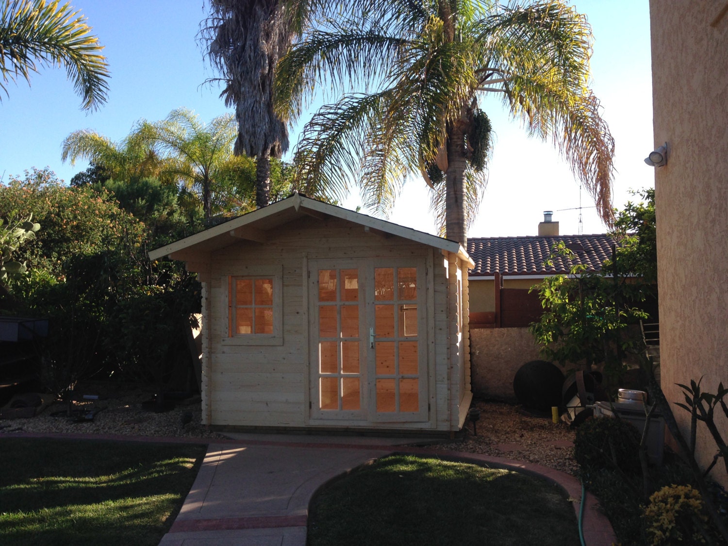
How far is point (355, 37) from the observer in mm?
9719

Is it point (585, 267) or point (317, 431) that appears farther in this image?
point (585, 267)

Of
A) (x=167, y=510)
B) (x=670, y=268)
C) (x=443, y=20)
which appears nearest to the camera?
(x=167, y=510)

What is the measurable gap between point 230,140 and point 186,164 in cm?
210

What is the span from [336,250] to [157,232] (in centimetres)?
1461

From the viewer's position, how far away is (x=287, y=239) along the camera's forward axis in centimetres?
774

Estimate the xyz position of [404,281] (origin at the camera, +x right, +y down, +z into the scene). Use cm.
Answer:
(49, 10, 743)

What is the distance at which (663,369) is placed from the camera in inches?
269

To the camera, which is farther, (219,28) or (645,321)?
(219,28)

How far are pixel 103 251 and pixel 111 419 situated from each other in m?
2.78

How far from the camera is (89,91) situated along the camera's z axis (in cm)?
876

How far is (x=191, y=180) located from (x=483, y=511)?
2170 centimetres

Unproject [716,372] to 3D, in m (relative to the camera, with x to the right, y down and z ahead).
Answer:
(2.79, 0.79, 4.76)

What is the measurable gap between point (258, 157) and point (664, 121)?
1127cm

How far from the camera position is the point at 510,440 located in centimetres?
739

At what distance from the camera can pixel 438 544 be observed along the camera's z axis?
13.7 feet

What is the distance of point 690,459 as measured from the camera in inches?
108

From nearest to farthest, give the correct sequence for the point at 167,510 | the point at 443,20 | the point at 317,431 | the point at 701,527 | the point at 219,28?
the point at 701,527 → the point at 167,510 → the point at 317,431 → the point at 443,20 → the point at 219,28

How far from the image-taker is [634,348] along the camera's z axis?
8.62m

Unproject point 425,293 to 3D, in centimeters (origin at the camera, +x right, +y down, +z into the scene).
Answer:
(75, 25, 732)

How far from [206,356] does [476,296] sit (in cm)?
1289

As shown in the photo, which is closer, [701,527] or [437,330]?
[701,527]

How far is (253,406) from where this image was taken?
7742mm
